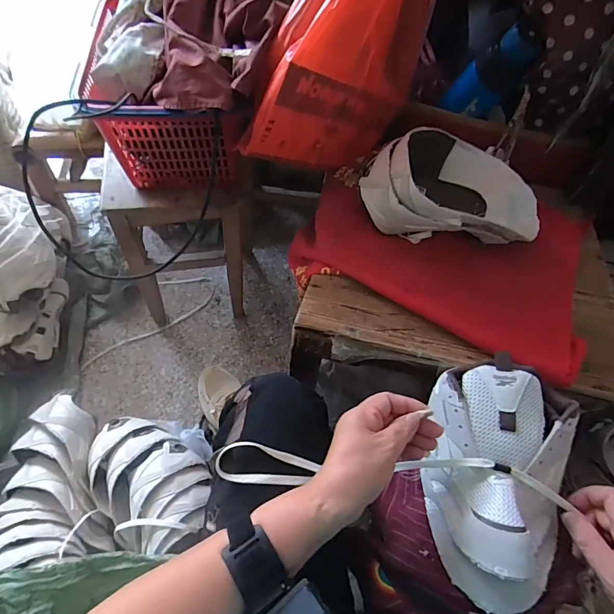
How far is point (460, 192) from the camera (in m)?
0.521
